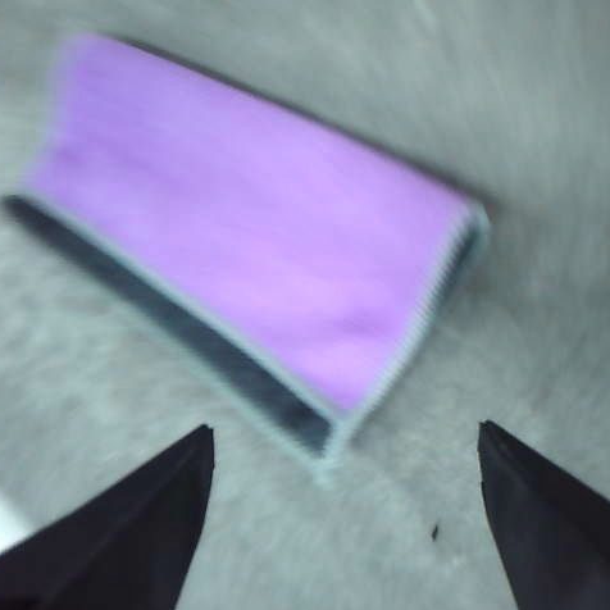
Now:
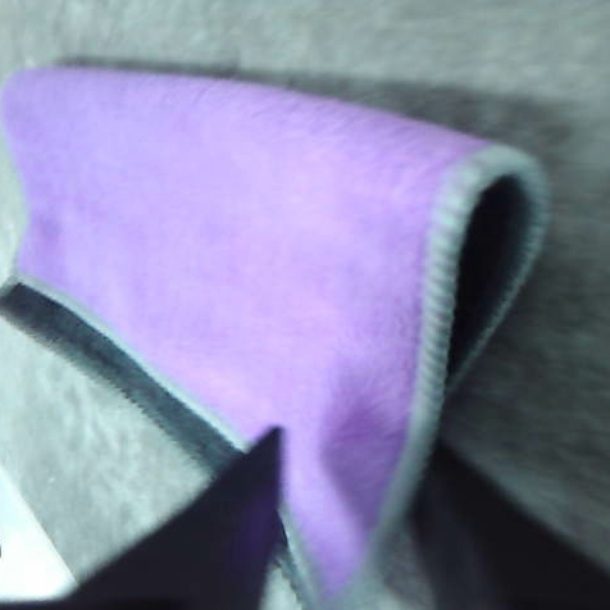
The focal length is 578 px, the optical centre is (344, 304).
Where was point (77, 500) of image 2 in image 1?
[1, 393]
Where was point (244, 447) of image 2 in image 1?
[245, 346]
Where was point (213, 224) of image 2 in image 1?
[263, 195]
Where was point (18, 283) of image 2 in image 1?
[16, 196]
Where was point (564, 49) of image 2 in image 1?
[503, 165]
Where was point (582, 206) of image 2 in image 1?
[495, 237]
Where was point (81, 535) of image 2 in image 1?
out of view
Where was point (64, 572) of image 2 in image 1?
out of view
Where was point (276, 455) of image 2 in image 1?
on the gripper
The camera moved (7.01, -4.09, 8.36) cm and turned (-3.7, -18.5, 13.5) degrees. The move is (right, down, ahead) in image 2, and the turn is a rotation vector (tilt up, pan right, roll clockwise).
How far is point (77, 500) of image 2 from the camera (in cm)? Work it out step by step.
Same point in image 1: (1, 393)
Lens distortion: small
Without the rotation = (1, 393) rotated by (3.7, 18.5, -13.5) degrees = (241, 395)
Disparity in x = 241 − 77 = 164 px
Pixels from centre = 241 − 344 = -103 px
Depth = (focal length × move right − pixels from centre × move ahead) ÷ disparity = (578 × 7.01 − (-103) × 8.36) ÷ 164 = (4051.78 − (-861.08)) ÷ 164 = 4912.86 ÷ 164 = 30.0 cm
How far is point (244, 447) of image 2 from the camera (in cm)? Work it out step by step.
Same point in image 1: (245, 346)
Lens distortion: small
Without the rotation = (245, 346) rotated by (3.7, 18.5, -13.5) degrees = (440, 308)
Disparity in x = 440 − 244 = 196 px
Pixels from centre = 440 − 344 = 96 px
Depth = (focal length × move right − pixels from centre × move ahead) ÷ disparity = (578 × 7.01 − 96 × 8.36) ÷ 196 = (4051.78 − 802.56) ÷ 196 = 3249.22 ÷ 196 = 16.6 cm
